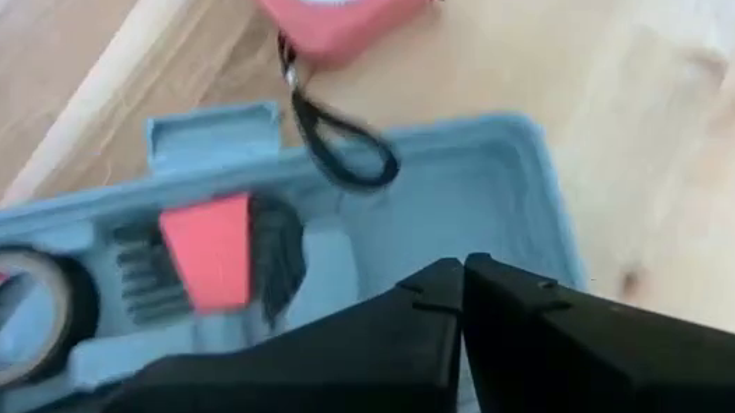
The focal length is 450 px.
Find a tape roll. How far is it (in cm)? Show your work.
Location: (63, 307)
Endpoints: (32, 251), (32, 380)
Size in the image = 380 − 251 = 129 px
Actual size ≈ 3.8 cm
Distance from the camera = focal length × actual size / size in the image = 450 × 3.8 / 129 = 13.3 cm
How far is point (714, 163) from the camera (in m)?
0.17
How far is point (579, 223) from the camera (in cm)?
16.5
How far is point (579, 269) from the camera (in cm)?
13.6
